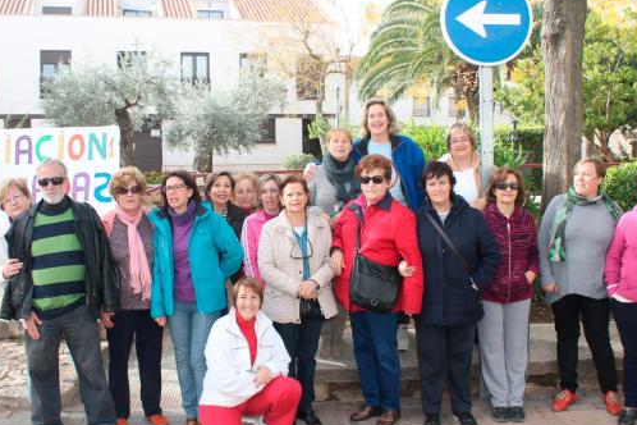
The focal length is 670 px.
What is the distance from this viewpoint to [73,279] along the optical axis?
422 cm

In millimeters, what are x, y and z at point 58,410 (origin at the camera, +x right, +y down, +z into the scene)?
(-1682, 1277, 4330)

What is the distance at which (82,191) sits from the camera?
6847mm

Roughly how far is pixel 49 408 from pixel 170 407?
0.96 metres

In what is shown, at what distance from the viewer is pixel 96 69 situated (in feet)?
83.7

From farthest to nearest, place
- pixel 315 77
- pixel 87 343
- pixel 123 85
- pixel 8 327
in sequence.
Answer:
pixel 315 77 > pixel 123 85 > pixel 8 327 > pixel 87 343

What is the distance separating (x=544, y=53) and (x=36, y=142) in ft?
17.3

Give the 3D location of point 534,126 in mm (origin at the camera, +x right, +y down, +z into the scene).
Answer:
(5885, -2363, 18594)

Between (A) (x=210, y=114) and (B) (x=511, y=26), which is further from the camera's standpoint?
(A) (x=210, y=114)

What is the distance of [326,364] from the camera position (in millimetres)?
5106

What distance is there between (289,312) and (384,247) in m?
0.76

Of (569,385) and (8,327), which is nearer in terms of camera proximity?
(569,385)

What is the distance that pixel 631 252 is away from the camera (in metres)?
4.47

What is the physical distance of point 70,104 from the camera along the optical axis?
2499 cm

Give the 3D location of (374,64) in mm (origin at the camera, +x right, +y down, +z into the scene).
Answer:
(1874, -4984, 22701)

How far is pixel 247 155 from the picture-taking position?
3405 centimetres

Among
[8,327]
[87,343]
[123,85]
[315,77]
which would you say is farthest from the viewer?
[315,77]

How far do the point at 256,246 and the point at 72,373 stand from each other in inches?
79.6

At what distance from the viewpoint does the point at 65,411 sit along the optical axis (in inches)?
193

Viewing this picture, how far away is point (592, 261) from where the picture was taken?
4.67 metres

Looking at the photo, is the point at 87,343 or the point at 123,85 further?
the point at 123,85

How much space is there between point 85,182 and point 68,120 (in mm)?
19890

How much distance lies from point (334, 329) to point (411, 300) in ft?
3.56
